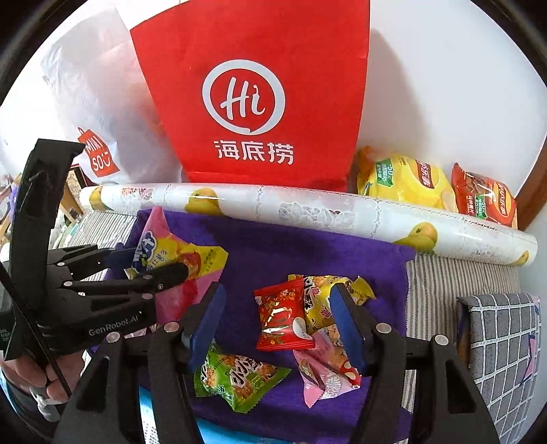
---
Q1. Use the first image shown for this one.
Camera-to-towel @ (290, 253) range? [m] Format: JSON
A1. {"estimate_m": 0.232}

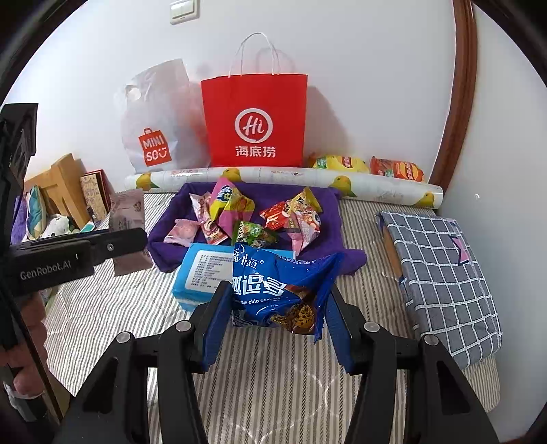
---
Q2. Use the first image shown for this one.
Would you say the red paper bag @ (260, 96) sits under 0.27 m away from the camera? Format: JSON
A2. {"estimate": true}

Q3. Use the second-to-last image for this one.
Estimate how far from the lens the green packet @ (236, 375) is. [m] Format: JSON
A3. {"estimate_m": 0.132}

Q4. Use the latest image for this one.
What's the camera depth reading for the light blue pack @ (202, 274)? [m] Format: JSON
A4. {"estimate_m": 0.258}

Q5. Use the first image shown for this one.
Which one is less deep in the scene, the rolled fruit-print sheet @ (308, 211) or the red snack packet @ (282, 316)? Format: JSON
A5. {"estimate": "red snack packet"}

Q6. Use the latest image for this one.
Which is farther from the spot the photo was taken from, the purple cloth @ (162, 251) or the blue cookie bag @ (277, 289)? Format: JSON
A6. {"estimate": "purple cloth"}

